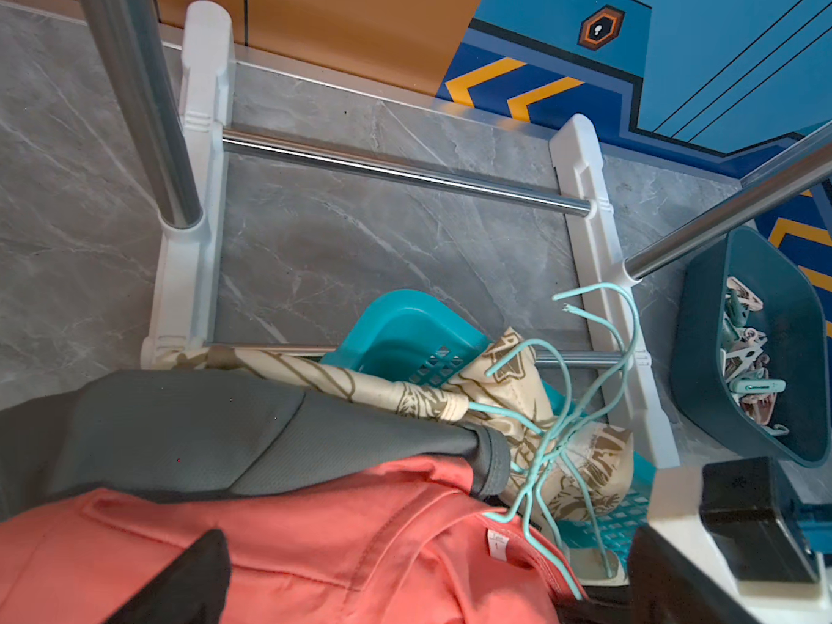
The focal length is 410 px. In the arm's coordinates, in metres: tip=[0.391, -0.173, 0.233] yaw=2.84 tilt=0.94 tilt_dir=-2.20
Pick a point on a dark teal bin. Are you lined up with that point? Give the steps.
Dark teal bin: at (708, 409)
Where the gripper would land, going straight down: (348, 529)
Offset right in the image ~ 0.379 m
Offset up in the image ~ 0.089 m
Image right, in the arm's axes = (cos(yaw), sin(yaw)) = (cos(2.84), sin(2.84)) = (-0.955, 0.297)
Image up, in the arm's axes = (-sin(yaw), cos(yaw)) = (-0.297, -0.955)
Move = offset right * image right + offset up * image up = 0.379 * (-0.955, 0.297) + 0.089 * (-0.297, -0.955) = (-0.388, 0.028) m
Target = tip + move = (0.391, -0.173) + (-0.388, 0.028) = (0.003, -0.145) m
Length of the move = sqrt((-0.388)**2 + 0.028**2) = 0.389 m
Lined up (within 0.02 m)? 0.389 >= 0.02, so no
